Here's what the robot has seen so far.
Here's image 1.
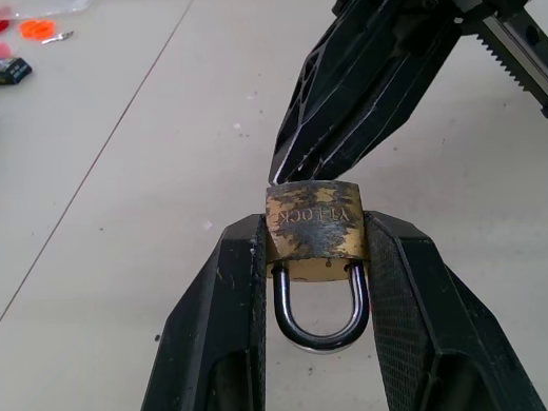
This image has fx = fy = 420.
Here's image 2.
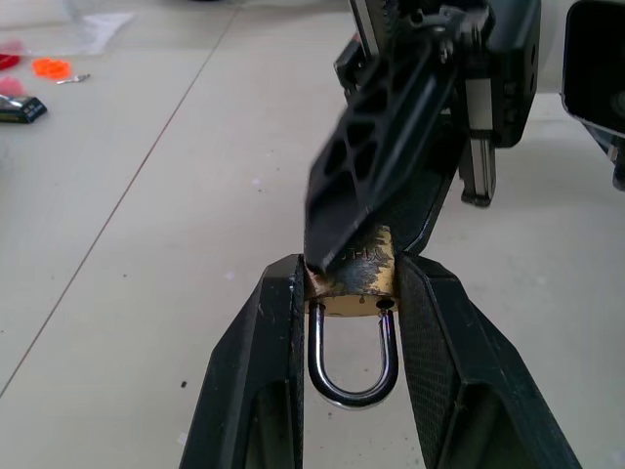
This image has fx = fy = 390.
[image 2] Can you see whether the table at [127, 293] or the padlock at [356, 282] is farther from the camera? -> the table
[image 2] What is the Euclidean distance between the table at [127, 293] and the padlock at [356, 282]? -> about 184 millimetres
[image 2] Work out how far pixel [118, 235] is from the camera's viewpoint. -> about 260 millimetres
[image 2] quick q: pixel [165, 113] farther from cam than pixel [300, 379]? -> yes
